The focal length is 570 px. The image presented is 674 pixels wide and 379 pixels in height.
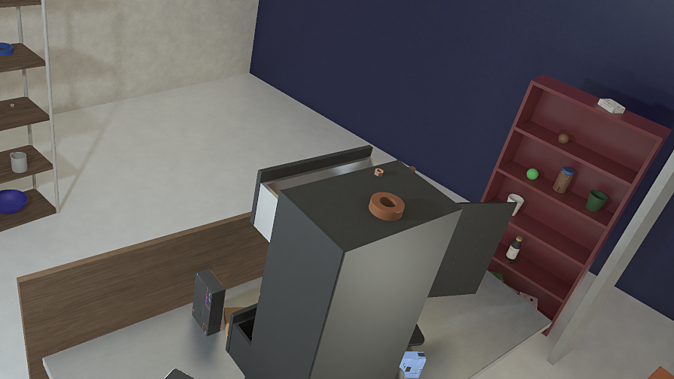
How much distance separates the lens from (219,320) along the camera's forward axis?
5.191 feet

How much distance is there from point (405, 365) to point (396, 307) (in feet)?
1.586

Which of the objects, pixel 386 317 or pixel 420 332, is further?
pixel 420 332

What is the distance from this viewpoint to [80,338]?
1623 millimetres

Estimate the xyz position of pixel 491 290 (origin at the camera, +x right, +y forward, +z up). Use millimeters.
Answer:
(543, 2014, -356)

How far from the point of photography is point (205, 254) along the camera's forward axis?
1767 mm

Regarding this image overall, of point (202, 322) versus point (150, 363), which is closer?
point (150, 363)

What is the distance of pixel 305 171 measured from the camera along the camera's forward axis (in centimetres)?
116.5

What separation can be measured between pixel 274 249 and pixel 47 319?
2.621ft

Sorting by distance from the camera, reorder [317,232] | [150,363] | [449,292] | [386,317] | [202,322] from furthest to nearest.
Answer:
[449,292] → [202,322] → [150,363] → [386,317] → [317,232]

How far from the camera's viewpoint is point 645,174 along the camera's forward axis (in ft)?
8.640

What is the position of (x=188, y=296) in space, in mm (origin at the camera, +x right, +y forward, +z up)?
(-473, 1823, -341)

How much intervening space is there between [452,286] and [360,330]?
27.08 inches

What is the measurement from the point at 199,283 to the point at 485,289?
3.311 feet

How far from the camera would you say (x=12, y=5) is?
2387 millimetres

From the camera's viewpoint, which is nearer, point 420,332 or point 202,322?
point 202,322

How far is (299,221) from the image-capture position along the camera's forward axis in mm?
1007

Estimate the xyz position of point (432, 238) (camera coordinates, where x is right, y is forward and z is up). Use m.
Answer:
(0.183, 1.100, -0.095)

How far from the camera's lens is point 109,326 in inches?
65.79

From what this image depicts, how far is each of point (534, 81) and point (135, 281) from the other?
1.995 m

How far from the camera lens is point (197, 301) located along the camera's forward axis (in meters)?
1.588

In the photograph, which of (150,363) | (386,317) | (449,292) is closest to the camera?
(386,317)

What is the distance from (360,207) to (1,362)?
1968 millimetres
